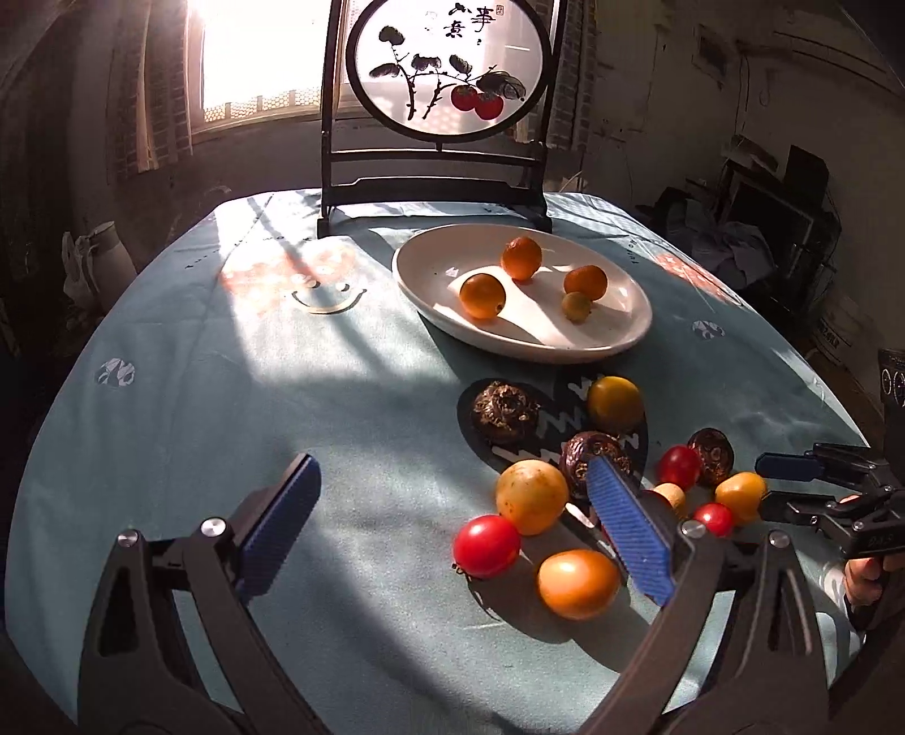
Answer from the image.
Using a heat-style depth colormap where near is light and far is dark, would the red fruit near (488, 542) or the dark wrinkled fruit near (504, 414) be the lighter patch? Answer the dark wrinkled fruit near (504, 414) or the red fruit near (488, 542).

The red fruit

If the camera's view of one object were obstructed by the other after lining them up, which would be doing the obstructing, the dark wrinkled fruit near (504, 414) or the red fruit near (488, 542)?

The red fruit

